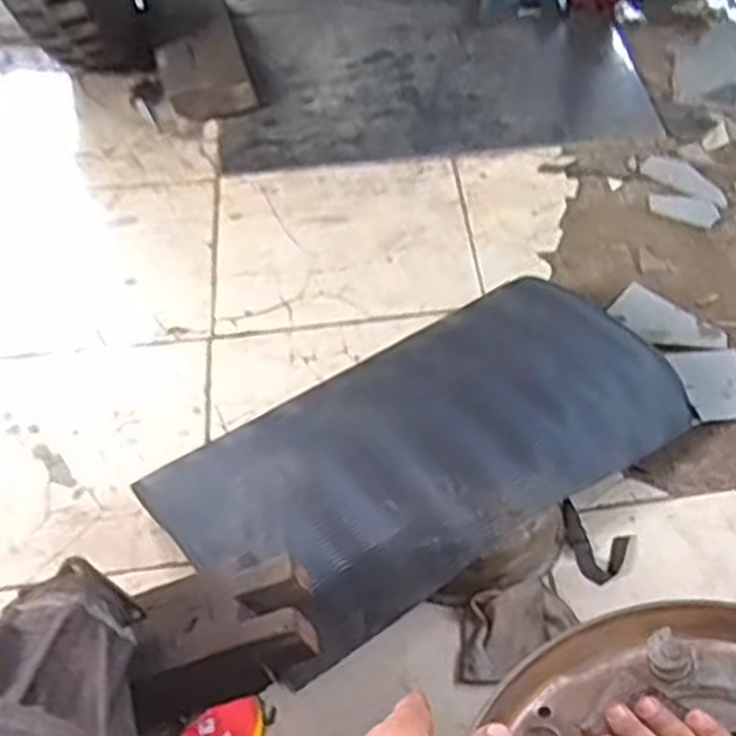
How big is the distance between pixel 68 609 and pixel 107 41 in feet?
4.432

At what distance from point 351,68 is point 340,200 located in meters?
0.411

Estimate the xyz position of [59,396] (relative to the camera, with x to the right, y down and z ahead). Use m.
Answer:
(-0.398, 0.058, 1.269)

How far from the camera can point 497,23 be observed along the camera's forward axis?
1.903 metres

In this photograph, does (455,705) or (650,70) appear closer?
(455,705)

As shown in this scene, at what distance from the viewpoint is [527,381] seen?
1.027 m

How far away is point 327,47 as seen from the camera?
1889 mm

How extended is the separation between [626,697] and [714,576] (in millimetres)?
500

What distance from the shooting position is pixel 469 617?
91.8 centimetres

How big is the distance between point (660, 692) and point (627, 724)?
0.036m

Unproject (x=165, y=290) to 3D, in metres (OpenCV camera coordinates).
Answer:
(-0.282, -0.094, 1.414)

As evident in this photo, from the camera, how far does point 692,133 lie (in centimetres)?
156.7

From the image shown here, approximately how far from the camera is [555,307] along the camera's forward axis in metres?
1.123

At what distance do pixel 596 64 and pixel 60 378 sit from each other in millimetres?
1133

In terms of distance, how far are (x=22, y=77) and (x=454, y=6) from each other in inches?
32.67

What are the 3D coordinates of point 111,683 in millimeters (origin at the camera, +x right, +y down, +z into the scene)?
(-186, 235, 636)

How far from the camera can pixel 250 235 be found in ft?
4.873

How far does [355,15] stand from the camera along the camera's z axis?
78.03 inches

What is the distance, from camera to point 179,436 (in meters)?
1.199
